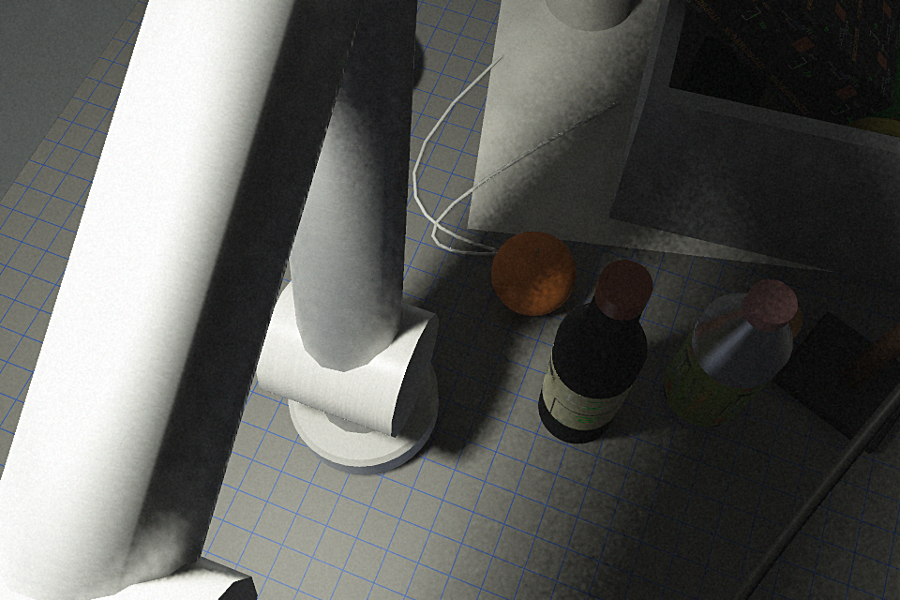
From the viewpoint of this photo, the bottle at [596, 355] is 0.543 meters away.
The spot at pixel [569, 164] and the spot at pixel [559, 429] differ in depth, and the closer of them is the spot at pixel [559, 429].
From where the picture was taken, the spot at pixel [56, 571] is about 0.258 meters away.
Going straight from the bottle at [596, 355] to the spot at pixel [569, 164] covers 0.296 meters.
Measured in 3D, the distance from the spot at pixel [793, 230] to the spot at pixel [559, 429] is 0.251 meters.
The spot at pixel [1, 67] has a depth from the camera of 1.623 meters.
